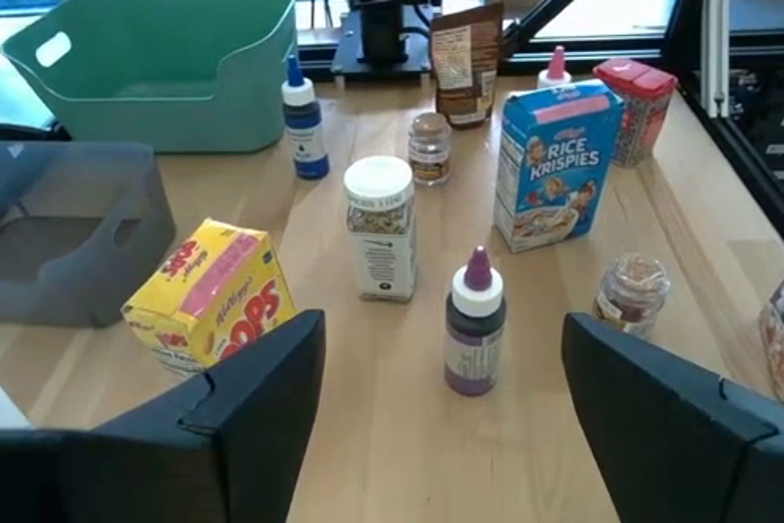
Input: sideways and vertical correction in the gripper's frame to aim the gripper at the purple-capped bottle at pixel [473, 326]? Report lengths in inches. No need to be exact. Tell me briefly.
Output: The gripper should go 1 inch right and 3 inches down.
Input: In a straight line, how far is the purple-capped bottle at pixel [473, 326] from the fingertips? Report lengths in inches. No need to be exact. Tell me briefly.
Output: Looks like 7 inches.
